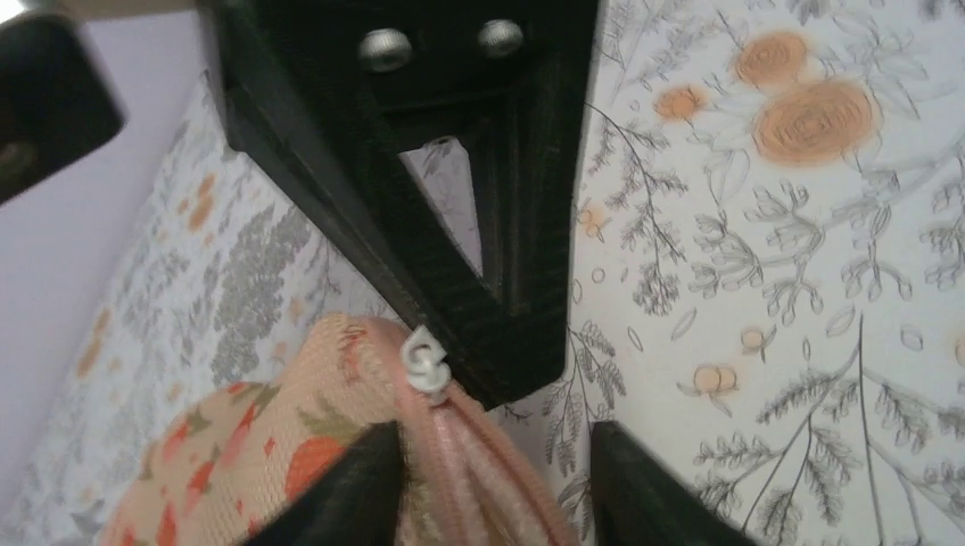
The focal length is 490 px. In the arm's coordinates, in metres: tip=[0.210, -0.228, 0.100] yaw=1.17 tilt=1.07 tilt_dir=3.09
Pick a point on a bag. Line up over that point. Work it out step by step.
Bag: pixel (377, 381)
Going straight down, the gripper lands at: (494, 449)
Offset right in the picture ≈ -0.018 m
Offset up in the picture ≈ 0.013 m
Picture right, in the arm's axes = (cos(yaw), sin(yaw)) = (cos(1.17), sin(1.17)) = (0.390, 0.921)
Picture up, in the arm's axes = (-sin(yaw), cos(yaw)) = (-0.921, 0.390)
Move = offset right × picture right + offset up × picture up = -0.018 × (0.390, 0.921) + 0.013 × (-0.921, 0.390) = (-0.019, -0.012) m
New position = tip + move = (0.210, -0.228) + (-0.019, -0.012) = (0.191, -0.240) m
Length of the move = √((-0.019)² + (-0.012)²) = 0.022 m
Already lined up (within 0.02 m)? 0.022 ≥ 0.02, so no
